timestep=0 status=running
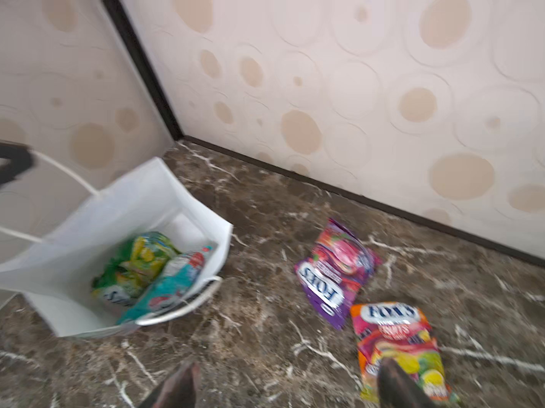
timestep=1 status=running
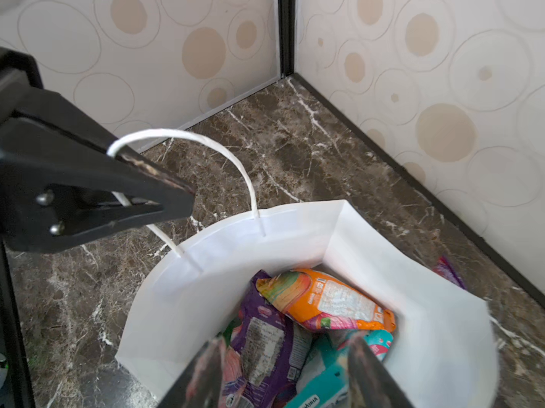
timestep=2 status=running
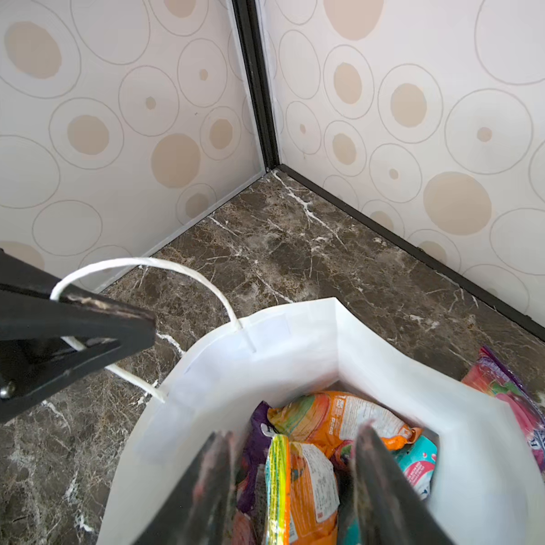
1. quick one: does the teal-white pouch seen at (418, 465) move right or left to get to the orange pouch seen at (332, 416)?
Left.
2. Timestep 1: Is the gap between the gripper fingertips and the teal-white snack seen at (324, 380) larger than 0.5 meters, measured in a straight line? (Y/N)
N.
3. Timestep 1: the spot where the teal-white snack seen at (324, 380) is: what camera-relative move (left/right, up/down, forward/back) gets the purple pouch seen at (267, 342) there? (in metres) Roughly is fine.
0.06 meters right, 0.02 meters down, 0.04 meters back.
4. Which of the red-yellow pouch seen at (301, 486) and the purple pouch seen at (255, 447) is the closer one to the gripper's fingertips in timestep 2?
The red-yellow pouch.
